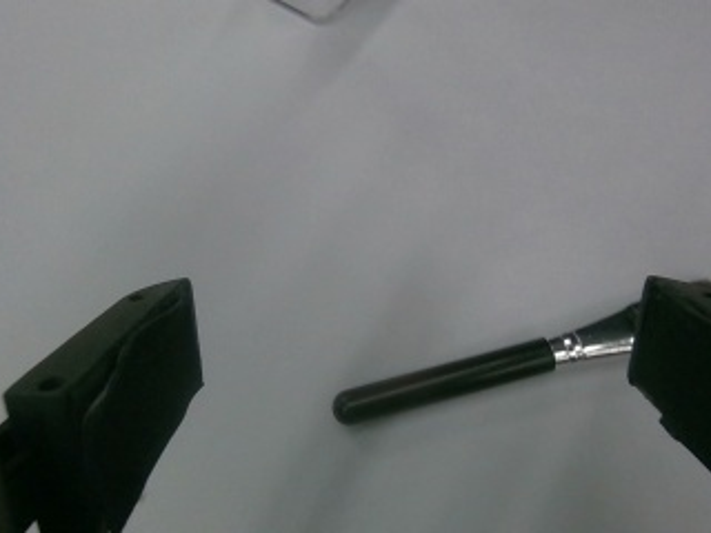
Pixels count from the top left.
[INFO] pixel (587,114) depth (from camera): 19.8 centimeters
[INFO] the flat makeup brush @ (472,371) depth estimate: 15.8 centimeters
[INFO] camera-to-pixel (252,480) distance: 16.4 centimeters
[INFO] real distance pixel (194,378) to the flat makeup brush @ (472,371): 9.7 centimeters
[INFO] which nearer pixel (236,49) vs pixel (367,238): pixel (367,238)
